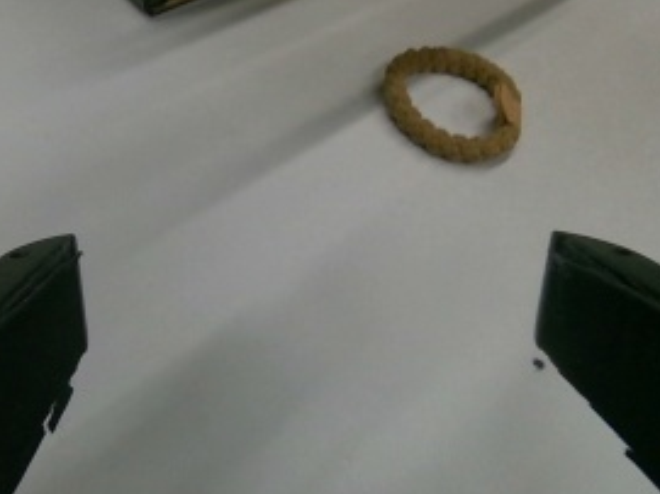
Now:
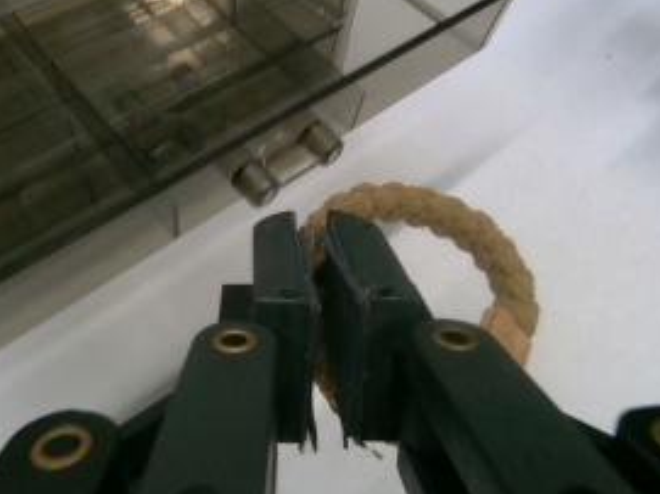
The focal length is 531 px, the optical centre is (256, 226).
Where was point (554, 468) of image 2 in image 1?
on the gripper
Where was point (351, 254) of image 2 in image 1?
on the gripper
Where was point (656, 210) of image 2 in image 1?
out of view
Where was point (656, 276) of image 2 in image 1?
out of view
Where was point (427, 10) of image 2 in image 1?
out of view
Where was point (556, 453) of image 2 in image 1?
on the gripper
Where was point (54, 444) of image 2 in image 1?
on the gripper
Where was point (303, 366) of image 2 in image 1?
on the gripper
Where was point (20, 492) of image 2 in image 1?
on the gripper
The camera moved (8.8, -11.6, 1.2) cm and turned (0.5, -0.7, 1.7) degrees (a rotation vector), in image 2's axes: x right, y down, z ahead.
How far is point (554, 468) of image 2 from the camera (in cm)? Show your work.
Match in image 1: it moves with the camera, so can't triangulate
Estimated depth ≈ 5.0 cm
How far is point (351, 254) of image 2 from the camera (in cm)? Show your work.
Match in image 1: it moves with the camera, so can't triangulate
Estimated depth ≈ 9.1 cm
